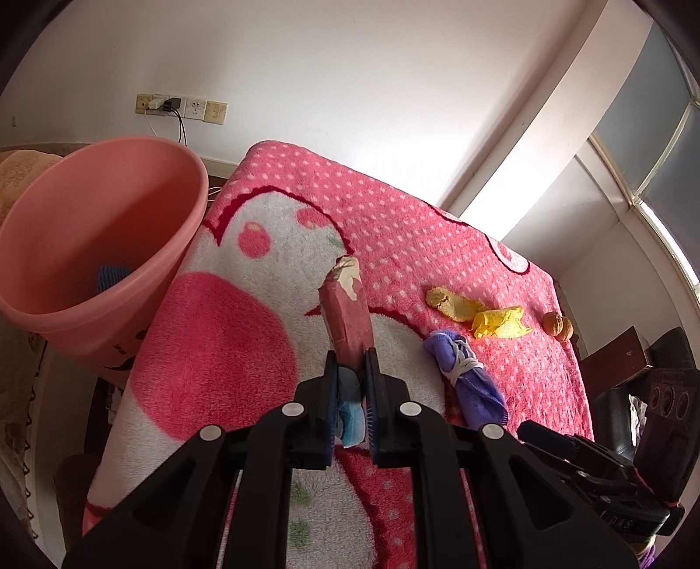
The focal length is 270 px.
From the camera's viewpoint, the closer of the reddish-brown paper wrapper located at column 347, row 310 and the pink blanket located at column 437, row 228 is the reddish-brown paper wrapper.
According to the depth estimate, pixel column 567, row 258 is 1428 mm from the camera.
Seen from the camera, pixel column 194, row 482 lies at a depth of 45 mm.
